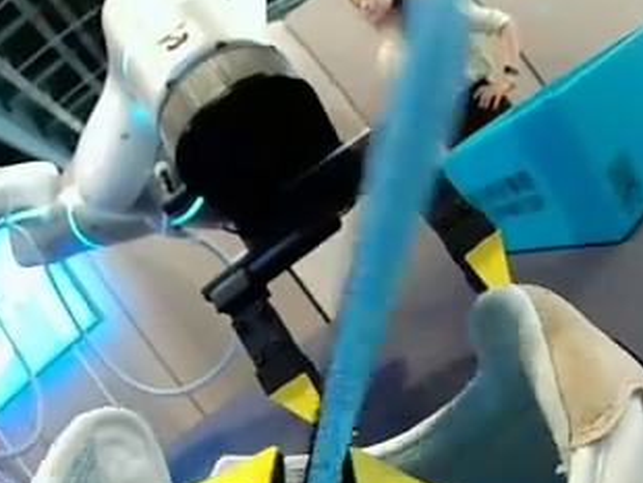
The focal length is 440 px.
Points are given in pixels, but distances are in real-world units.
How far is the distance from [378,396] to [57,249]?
1.568 feet

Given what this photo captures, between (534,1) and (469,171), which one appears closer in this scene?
(469,171)

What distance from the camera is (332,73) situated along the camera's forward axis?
1941mm

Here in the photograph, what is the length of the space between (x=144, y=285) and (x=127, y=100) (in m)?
1.67

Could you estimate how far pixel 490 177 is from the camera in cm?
45.4

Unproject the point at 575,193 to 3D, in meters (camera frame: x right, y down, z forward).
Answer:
(0.231, -0.049, 0.350)

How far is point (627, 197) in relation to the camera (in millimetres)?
322

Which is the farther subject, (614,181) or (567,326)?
(614,181)

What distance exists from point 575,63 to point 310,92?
6.765 feet

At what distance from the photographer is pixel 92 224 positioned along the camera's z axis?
46.2 cm

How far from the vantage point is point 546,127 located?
0.33 m

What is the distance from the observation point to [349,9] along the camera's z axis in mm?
1865

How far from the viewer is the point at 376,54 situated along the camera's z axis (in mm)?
1883

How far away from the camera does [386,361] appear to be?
47.2cm

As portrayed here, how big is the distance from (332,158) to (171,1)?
183 millimetres

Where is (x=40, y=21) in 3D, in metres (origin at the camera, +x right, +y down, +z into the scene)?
(-3.156, -2.632, 3.787)

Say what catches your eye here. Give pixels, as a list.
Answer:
- insole [378, 195]

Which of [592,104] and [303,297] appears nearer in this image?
[592,104]
